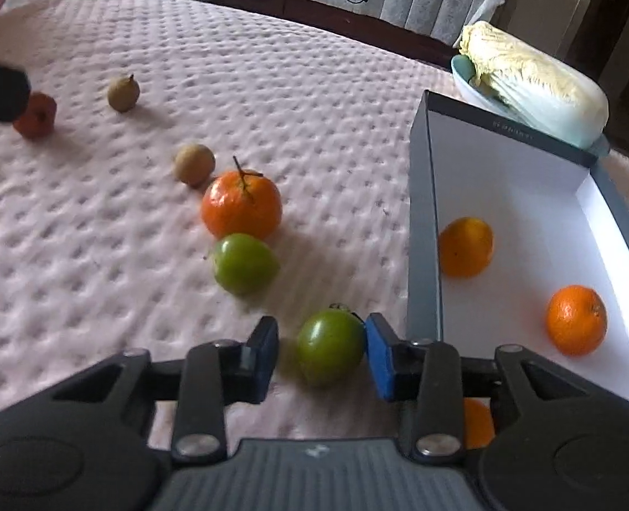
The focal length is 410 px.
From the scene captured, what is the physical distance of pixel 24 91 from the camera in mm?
95

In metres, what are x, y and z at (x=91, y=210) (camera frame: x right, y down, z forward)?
(-0.122, -0.023, 0.200)

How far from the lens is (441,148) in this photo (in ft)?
0.986

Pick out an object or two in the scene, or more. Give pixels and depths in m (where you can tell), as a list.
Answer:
- green fruit [331,347]: 0.135 m
- blue plate [463,73]
- brown fruit [194,164]: 0.219 m
- grey box [424,218]

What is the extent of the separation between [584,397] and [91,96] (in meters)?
0.345

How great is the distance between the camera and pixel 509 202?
11.09 inches

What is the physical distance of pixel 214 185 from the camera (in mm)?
197

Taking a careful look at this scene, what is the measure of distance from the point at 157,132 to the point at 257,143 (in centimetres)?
7.0

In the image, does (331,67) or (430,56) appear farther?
(430,56)

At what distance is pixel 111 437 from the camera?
55 mm

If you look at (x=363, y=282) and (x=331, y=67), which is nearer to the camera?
(x=363, y=282)

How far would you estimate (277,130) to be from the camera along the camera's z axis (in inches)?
11.22

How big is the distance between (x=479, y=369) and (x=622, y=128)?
3.008 m

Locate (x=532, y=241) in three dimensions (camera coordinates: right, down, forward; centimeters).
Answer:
(15.1, -0.8, 25.7)

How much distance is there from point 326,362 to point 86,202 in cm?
16.2

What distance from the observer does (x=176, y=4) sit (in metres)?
0.450

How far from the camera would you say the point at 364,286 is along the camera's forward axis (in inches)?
8.13

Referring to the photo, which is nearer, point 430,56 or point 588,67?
point 430,56
